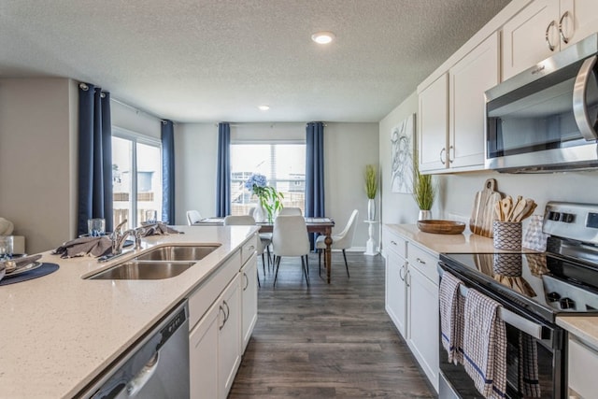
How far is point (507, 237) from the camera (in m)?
1.73
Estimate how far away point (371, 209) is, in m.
5.56
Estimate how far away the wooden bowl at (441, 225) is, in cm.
232.0
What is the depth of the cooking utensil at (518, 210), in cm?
170.5
